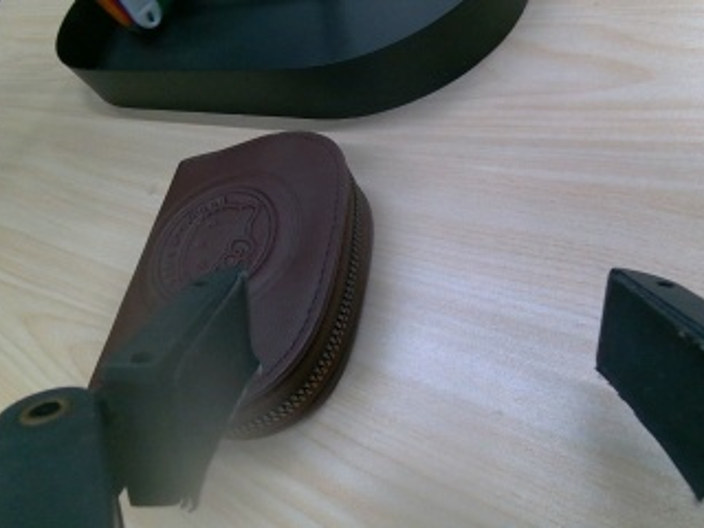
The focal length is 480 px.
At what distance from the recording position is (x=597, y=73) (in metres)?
0.17

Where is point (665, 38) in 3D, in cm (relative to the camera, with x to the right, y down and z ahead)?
(11.7, -8.4, 17.0)

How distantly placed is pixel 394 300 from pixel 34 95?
1.107ft

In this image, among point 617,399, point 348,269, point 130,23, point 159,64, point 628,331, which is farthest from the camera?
point 130,23

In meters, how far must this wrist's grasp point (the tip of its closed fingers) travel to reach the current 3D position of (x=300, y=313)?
0.04

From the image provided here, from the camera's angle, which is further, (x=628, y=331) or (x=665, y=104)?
(x=665, y=104)

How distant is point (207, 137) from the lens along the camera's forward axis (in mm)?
248

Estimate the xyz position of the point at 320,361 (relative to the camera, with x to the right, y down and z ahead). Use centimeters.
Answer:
(-0.9, 2.9, 14.1)

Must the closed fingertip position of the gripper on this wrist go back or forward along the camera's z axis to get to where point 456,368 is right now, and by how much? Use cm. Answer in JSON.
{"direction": "forward", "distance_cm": 3.1}

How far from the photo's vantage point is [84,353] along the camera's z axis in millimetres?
205

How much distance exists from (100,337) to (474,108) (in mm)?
181

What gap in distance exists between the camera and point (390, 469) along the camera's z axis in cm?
13.6

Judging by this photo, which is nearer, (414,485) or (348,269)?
(414,485)

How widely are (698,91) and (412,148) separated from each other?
101 millimetres

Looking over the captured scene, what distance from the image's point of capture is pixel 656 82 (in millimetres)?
162

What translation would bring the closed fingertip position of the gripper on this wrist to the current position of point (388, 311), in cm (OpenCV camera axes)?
(-0.4, 0.9, 4.9)

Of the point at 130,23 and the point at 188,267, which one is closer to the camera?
the point at 188,267

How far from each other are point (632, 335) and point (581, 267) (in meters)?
0.06

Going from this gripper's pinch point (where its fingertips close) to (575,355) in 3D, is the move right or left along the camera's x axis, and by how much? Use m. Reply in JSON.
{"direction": "right", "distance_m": 0.047}

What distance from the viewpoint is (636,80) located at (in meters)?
0.17

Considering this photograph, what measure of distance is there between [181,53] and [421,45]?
0.18 m

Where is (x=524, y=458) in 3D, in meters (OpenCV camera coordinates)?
(0.046, 0.052, 0.124)

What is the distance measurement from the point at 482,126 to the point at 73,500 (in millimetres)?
174

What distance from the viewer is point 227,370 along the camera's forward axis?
82 mm

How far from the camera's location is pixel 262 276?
152 millimetres

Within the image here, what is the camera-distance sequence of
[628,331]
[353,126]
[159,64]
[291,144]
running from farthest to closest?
[159,64] → [353,126] → [291,144] → [628,331]

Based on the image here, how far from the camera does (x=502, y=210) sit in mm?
162
